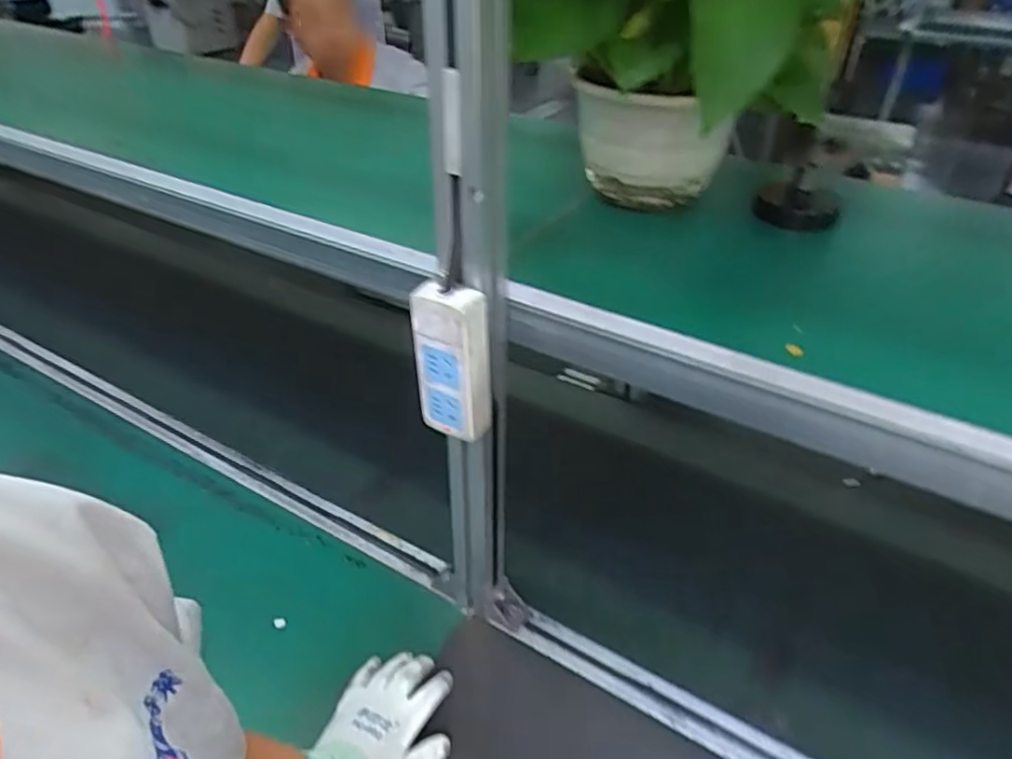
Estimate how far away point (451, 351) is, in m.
0.522
